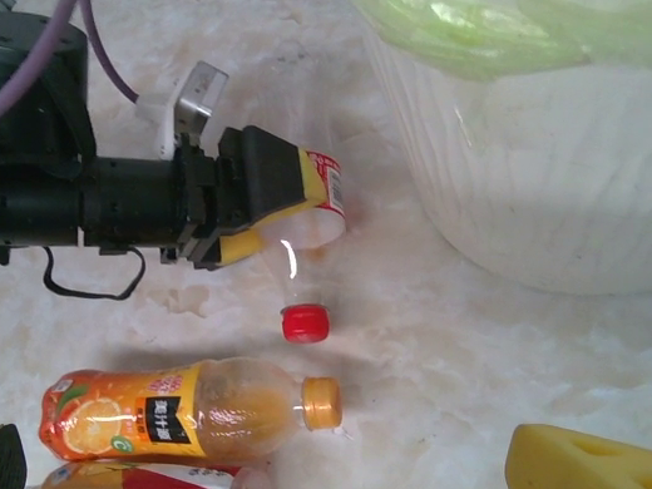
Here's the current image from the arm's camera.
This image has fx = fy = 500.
left or right for the red cap @ x=306, y=321 right
How far ahead of the fingertips, along the gripper's axis, is the red cap @ x=306, y=321, in millimetres? Digits only. 193
